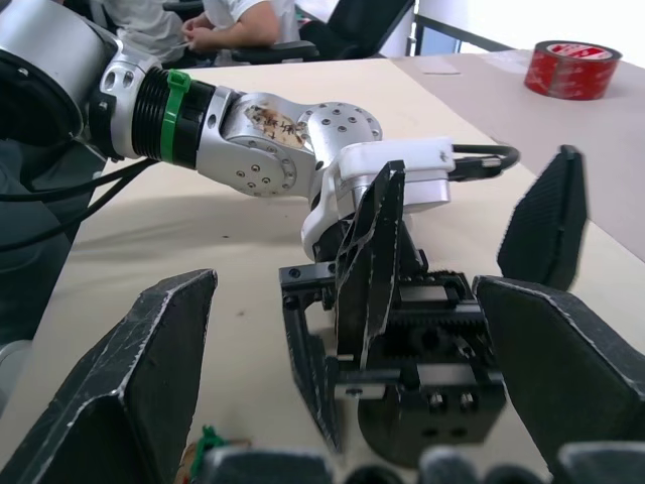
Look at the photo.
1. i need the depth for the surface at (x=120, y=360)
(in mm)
60 mm, roughly.
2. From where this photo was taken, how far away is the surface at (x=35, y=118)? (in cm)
Somewhere near 22.3 cm.
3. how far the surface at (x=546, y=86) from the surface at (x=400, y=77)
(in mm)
202 mm
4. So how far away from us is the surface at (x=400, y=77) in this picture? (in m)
Somewhere near 0.603 m.
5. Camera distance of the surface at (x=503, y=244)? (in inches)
The surface at (x=503, y=244) sits about 5.3 in away.
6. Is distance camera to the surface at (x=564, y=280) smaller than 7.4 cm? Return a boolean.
False
